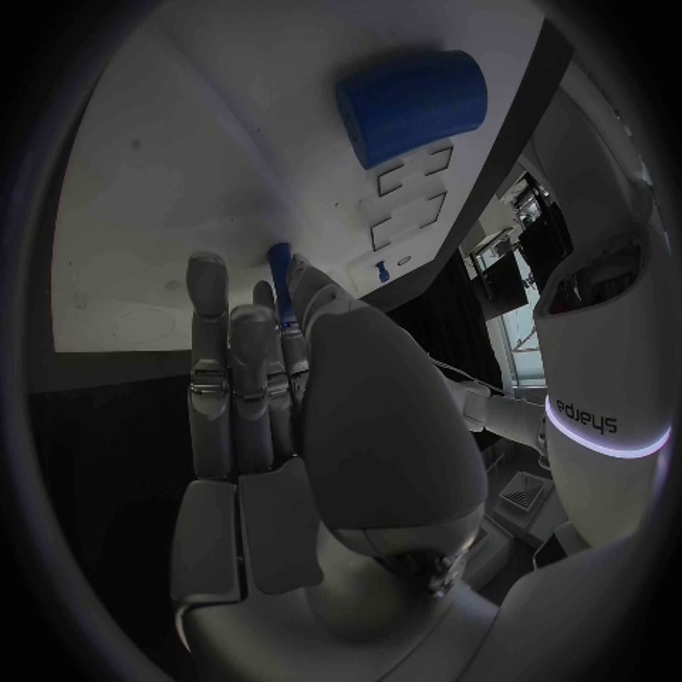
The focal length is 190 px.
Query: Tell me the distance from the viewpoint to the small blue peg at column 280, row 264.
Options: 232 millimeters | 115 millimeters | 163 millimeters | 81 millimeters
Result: 115 millimeters
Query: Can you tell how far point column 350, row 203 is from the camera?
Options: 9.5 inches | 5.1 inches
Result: 5.1 inches
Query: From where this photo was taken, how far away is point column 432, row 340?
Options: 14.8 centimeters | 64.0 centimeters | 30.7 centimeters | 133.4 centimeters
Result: 133.4 centimeters
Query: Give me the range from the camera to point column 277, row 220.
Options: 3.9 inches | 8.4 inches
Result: 3.9 inches
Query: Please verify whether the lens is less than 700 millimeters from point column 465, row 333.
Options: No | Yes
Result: No
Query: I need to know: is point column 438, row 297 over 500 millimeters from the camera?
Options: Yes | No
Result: Yes
